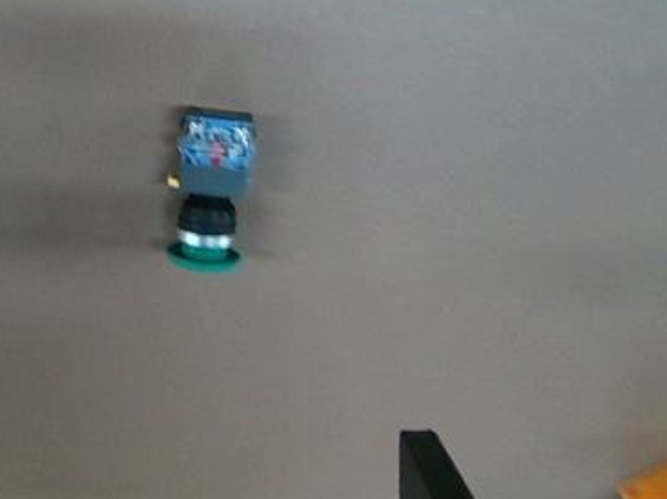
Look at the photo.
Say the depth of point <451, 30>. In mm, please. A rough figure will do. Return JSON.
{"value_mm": 344}
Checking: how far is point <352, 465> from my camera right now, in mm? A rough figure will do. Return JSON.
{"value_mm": 429}
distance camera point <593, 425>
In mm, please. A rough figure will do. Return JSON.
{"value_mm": 434}
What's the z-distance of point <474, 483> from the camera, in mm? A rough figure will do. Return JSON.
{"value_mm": 442}
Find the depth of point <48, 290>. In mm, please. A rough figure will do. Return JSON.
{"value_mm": 371}
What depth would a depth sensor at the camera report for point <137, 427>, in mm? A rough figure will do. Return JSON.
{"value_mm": 406}
